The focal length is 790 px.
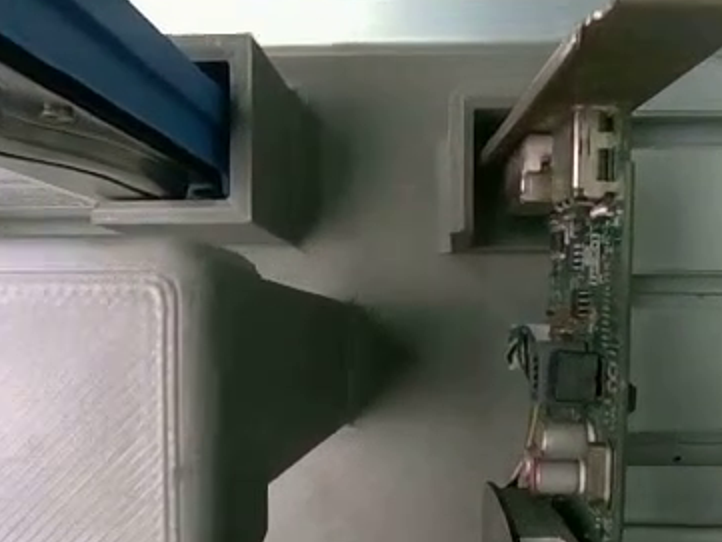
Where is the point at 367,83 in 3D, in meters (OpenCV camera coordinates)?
(0.002, -0.047, 0.204)

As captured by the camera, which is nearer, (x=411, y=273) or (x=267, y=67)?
(x=267, y=67)

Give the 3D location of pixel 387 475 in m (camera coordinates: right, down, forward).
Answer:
(0.007, 0.051, 0.195)

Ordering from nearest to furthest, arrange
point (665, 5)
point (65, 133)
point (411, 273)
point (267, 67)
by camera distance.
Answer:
point (665, 5), point (65, 133), point (267, 67), point (411, 273)

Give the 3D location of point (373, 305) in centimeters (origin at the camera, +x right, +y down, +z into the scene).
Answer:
(0.3, 0.9, 19.8)

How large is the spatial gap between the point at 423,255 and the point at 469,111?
0.161 ft

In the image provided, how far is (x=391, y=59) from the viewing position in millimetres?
204

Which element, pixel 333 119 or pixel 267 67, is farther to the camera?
pixel 333 119

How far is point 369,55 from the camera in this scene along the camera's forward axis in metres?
0.20

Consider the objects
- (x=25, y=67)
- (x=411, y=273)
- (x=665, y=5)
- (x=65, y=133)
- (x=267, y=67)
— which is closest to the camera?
(x=665, y=5)

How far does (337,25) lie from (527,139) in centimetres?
9.1

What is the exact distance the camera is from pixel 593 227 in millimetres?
123

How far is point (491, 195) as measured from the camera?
166 millimetres

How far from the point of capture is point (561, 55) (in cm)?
9.1

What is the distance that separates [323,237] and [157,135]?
0.230ft

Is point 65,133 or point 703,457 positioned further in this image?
point 703,457

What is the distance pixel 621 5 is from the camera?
3.00 inches

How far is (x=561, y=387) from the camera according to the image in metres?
0.12

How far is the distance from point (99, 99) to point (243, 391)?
67 mm

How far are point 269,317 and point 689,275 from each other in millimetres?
145

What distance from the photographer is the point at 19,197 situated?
0.543 ft

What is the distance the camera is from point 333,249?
201 millimetres

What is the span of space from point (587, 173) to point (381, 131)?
9.3 centimetres
